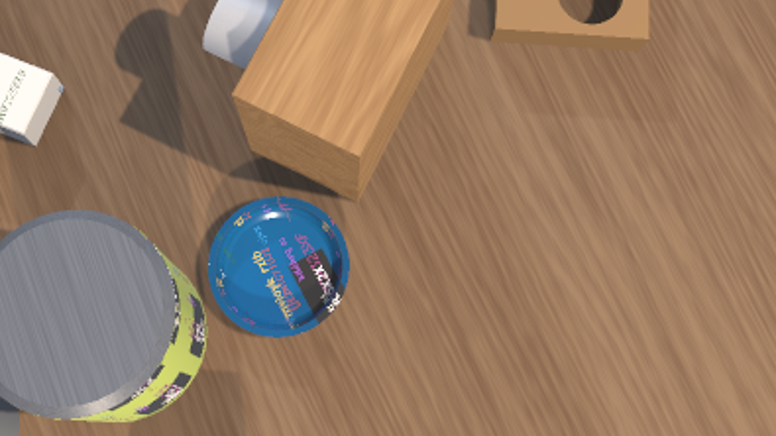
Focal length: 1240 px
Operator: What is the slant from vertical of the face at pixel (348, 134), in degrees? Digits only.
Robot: 90
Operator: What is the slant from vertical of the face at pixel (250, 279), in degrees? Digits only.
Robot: 90
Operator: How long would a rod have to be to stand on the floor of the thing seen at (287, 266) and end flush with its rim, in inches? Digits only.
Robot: 0.3
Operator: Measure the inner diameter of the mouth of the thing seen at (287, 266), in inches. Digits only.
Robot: 2.2
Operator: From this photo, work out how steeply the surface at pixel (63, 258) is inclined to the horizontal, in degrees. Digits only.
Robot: 0
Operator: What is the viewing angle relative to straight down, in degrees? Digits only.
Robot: 10
